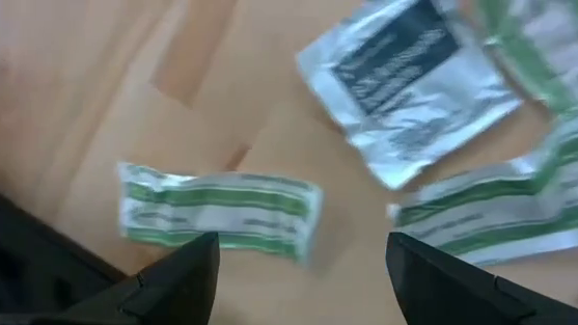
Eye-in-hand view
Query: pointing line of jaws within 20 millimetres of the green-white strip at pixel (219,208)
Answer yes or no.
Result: no
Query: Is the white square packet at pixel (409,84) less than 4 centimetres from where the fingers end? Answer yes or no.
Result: no
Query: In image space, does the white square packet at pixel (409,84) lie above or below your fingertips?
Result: above
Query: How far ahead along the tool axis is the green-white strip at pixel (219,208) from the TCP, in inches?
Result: 1.0 inches
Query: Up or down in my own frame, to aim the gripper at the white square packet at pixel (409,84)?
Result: up
